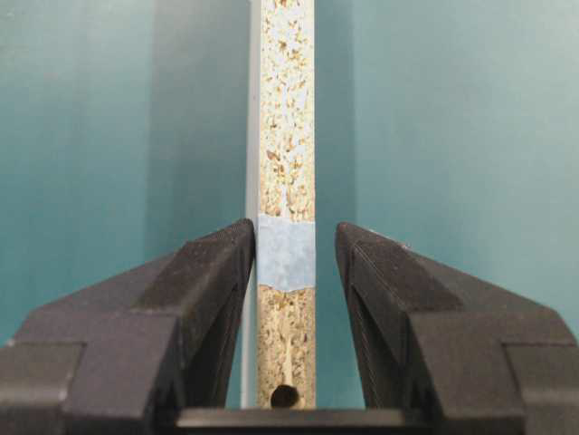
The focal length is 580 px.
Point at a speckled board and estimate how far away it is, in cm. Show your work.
Pixel: (286, 136)
Opposite edges: (260, 203), (314, 203)
Apparent size = 314 - 260 = 54 px
Real size ~ 1.4 cm
Distance = focal length * real size / apparent size = 580 * 1.4 / 54 = 15.0 cm
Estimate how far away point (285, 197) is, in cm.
14.9
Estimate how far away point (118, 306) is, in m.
0.082
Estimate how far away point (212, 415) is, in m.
0.070
